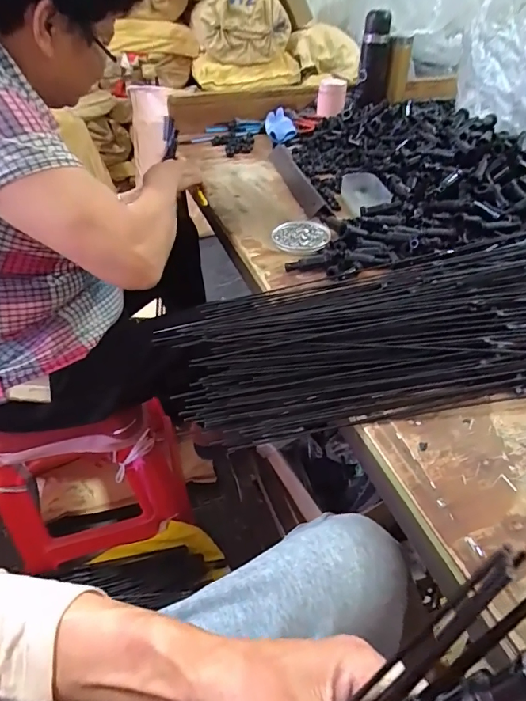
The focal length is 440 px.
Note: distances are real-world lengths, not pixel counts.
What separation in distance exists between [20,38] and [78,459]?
100.0cm

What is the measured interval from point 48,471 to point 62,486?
0.099 m

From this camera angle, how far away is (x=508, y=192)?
0.709m

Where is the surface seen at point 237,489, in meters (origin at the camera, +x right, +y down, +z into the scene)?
(-0.068, 0.366, 1.166)

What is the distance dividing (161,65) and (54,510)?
5.953 ft

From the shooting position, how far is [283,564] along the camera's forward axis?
1.289 ft

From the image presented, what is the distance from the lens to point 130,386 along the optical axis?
70.5 centimetres

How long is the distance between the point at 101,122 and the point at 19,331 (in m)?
1.749

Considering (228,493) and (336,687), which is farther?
(228,493)

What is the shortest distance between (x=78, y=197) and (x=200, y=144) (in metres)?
0.605

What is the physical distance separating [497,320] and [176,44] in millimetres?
1958

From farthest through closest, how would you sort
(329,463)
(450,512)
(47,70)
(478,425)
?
1. (329,463)
2. (47,70)
3. (478,425)
4. (450,512)

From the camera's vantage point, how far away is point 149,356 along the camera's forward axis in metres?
0.702

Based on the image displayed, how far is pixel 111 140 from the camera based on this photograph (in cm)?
207.4

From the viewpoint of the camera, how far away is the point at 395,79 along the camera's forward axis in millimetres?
1105

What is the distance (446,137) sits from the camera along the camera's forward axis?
80.1 cm

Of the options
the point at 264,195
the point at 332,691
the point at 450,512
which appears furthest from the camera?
the point at 264,195

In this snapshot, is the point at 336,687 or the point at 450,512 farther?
the point at 450,512

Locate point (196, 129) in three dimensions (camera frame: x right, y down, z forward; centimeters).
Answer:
(-15.7, -52.6, 105.3)

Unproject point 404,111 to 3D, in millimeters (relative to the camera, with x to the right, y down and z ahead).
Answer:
(315, -532, 987)

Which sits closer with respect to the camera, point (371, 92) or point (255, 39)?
point (371, 92)

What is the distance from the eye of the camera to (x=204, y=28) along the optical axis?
69.07 inches

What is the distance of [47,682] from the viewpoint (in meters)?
0.268
